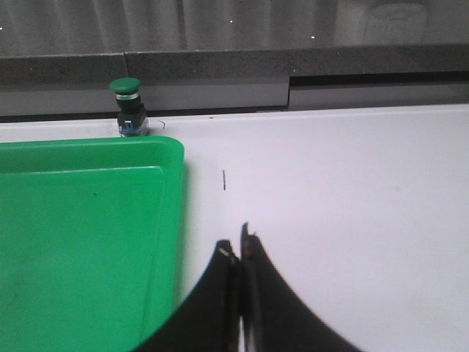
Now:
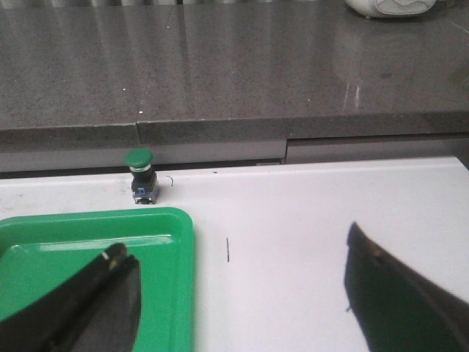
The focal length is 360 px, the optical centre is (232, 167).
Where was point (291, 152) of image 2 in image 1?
[294, 98]
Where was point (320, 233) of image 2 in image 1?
[328, 165]
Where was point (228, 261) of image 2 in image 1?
[224, 189]
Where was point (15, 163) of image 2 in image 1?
out of view
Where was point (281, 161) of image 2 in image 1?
[283, 108]
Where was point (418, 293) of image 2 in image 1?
on the gripper
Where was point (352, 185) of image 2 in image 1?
[362, 126]
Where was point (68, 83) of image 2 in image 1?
[55, 29]
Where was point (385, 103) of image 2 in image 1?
[396, 38]
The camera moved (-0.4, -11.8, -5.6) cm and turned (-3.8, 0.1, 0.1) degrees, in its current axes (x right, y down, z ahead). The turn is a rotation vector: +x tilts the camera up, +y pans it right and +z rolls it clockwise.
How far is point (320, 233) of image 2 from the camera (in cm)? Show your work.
In image 1: (328, 165)
Lens distortion: small
Without the rotation = (328, 165) rotated by (3.8, -0.1, -0.1) degrees = (328, 141)
Parallax in y = 141 - 233 = -92 px
Pixels from centre = 141 - 167 = -26 px
Depth = (focal length * move down - pixels from centre * move ahead) / parallax = (360 * (-11.8) - (-26) * (-5.6)) / (-92) = (-4248 - 145.6) / (-92) = -4393.6 / (-92) = 47.8 cm
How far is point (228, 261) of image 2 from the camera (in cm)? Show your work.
In image 1: (224, 189)
Lens distortion: small
Without the rotation = (224, 189) rotated by (3.8, -0.1, -0.1) degrees = (223, 165)
Parallax in y = 165 - 261 = -96 px
Pixels from centre = 165 - 167 = -2 px
Depth = (focal length * move down - pixels from centre * move ahead) / parallax = (360 * (-11.8) - (-2) * (-5.6)) / (-96) = (-4248 - 11.2) / (-96) = -4259.2 / (-96) = 44.4 cm
